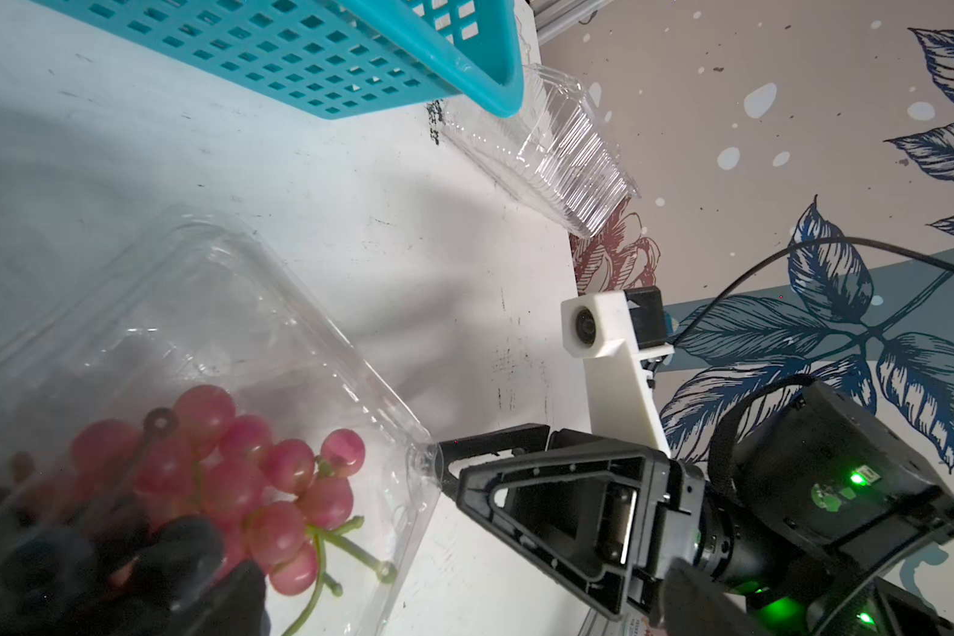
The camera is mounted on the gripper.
### Should the gripper go up or down in the frame to approach the teal perforated basket near (339,52)? Return JSON.
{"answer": "up"}

### Horizontal direction for moving the teal perforated basket near (339,52) to the container near (193,312)? (left/right)
Return JSON.
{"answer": "left"}

### Vertical direction only, in the image: which way is the teal perforated basket near (339,52) from the container near (193,312), up or down? Return JSON.
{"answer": "up"}

### With a forward move of 20 cm, do the fingertips end up beyond where they'd be level with the teal perforated basket near (339,52)? Return JSON.
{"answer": true}

### Does forward motion of 20 cm put the gripper's fingertips on the far side of the point level with the container near (193,312)? Return JSON.
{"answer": true}

